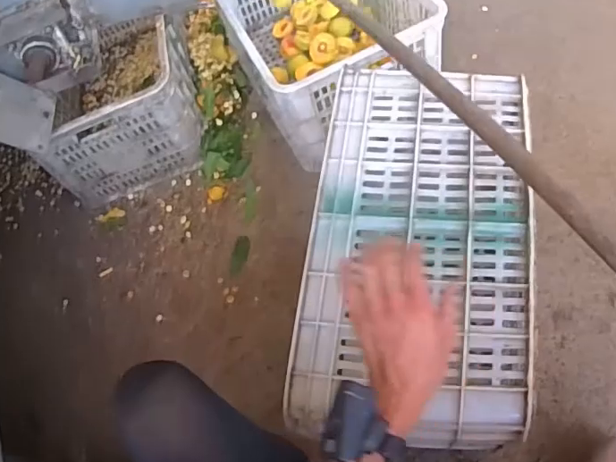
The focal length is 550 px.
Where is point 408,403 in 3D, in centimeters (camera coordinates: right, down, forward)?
(8.8, 16.0, 48.2)

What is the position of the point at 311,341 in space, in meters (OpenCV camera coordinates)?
(0.002, 0.126, 0.619)

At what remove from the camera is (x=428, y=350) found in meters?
0.489

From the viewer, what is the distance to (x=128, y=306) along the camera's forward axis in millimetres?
1059

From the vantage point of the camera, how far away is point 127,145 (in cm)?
105.9

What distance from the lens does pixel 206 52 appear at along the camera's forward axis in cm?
129.6

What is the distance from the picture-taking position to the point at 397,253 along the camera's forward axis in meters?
0.514

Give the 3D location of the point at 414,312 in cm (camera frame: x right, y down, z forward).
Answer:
(9.6, 7.5, 49.4)

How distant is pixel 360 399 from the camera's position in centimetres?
43.9

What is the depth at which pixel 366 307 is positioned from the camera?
0.509m

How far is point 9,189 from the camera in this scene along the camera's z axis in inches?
50.02

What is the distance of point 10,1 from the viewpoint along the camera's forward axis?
0.758m
